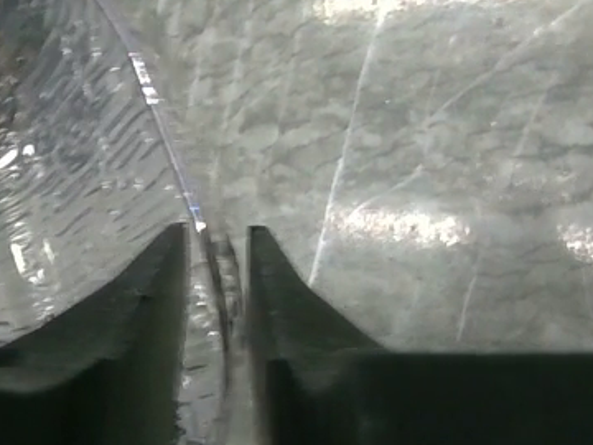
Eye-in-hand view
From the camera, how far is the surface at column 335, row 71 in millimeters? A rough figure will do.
I'd say 297 mm.
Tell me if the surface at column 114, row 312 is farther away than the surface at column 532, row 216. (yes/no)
no
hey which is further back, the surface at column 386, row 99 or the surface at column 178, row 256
The surface at column 386, row 99 is the more distant one.
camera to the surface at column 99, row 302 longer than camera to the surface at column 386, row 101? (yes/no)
no
